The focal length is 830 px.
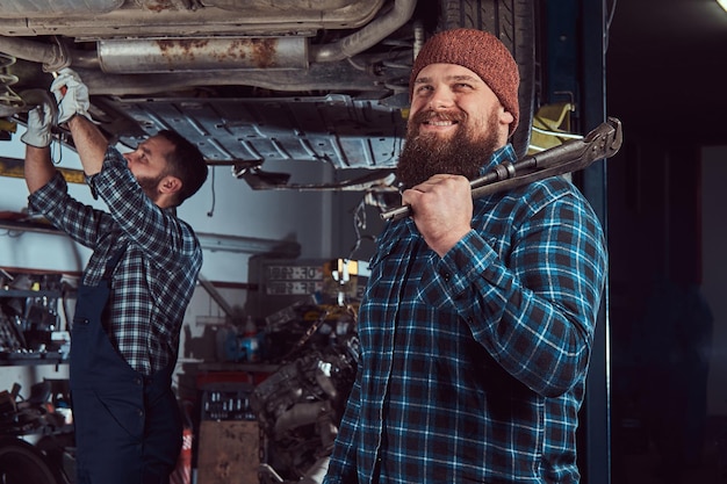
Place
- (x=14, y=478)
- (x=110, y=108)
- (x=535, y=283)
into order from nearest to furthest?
(x=535, y=283) < (x=110, y=108) < (x=14, y=478)

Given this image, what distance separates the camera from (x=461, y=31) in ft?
5.05

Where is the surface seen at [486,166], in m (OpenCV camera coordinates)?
(0.22, -0.13, 1.46)

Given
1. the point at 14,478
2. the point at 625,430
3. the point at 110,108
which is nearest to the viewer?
the point at 110,108

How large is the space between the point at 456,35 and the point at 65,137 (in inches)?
72.3

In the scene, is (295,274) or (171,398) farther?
(295,274)

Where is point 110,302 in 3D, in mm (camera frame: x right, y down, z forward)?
(-801, 191, 2621)

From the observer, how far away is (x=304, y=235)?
31.8 ft

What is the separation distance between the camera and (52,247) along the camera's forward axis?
20.0ft

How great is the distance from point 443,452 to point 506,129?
63 cm

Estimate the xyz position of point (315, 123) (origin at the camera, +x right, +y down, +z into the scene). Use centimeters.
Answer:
(-18, -43, 301)

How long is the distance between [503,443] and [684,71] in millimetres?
5310

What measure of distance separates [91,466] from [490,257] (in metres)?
1.80

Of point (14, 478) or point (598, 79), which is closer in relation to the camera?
point (598, 79)

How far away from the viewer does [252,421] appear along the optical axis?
573 cm

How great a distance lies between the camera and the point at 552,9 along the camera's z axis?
247 cm

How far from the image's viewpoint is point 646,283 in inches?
231

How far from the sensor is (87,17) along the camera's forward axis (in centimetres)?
214

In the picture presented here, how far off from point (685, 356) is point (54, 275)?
423 centimetres

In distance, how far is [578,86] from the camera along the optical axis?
2434 mm

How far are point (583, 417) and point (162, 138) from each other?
5.39 ft

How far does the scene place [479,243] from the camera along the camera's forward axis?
1.13 metres

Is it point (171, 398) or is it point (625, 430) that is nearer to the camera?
point (171, 398)
